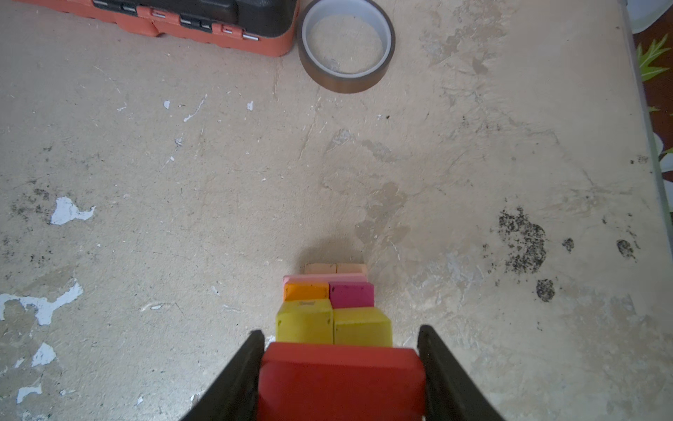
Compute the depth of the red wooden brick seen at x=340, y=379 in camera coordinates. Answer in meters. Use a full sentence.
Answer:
The range from the camera to the red wooden brick seen at x=340, y=379 is 0.082 metres.
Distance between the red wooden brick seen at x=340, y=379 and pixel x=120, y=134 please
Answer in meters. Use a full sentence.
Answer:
Measured in 3D, the distance from the red wooden brick seen at x=340, y=379 to pixel x=120, y=134 is 0.248 metres.
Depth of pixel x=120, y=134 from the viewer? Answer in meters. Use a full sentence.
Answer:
The z-distance from the camera to pixel x=120, y=134 is 0.201 metres.
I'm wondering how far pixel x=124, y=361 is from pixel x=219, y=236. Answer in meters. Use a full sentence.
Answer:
A string stretched from pixel x=219, y=236 to pixel x=124, y=361 would measure 0.105 metres.
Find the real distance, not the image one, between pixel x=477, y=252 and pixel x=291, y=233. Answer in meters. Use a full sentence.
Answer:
The actual distance between pixel x=477, y=252 and pixel x=291, y=233 is close to 0.165 metres.
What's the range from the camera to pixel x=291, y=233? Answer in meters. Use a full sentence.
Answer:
The estimated depth of pixel x=291, y=233 from the camera is 0.200 metres.
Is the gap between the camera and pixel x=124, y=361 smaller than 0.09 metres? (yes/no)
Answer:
No.
